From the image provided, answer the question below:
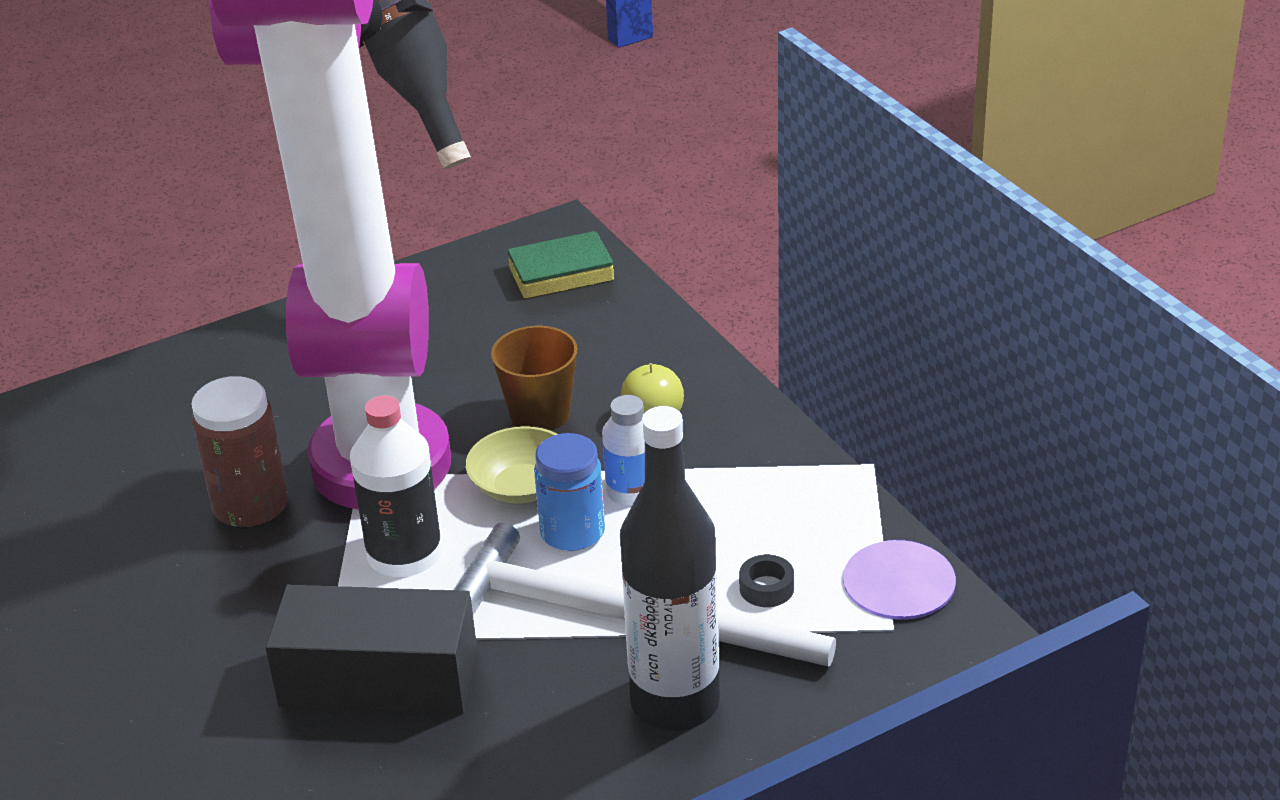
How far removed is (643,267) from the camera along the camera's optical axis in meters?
2.235

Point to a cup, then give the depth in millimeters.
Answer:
(536, 375), 1955 millimeters

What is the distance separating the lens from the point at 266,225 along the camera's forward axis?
3851mm

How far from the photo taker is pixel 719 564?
1845 millimetres

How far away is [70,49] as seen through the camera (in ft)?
14.609

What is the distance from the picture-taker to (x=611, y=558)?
185.8 cm

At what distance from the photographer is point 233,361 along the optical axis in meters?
2.129

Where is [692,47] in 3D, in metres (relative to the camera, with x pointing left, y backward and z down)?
(-0.112, -4.339, -0.752)

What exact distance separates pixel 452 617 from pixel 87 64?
9.912 ft

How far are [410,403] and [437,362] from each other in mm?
203

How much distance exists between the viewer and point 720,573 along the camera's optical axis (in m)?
1.836

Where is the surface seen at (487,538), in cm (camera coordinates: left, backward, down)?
(13.9, -185.3, 12.6)

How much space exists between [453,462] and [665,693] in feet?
1.369

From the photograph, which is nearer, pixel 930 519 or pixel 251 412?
pixel 251 412

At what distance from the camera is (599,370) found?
6.855 feet

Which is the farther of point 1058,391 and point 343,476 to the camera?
point 1058,391

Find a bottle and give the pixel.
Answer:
(670, 588)

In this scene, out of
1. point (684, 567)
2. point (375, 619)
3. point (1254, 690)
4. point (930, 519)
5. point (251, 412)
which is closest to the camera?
point (684, 567)

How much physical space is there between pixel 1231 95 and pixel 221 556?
2807mm
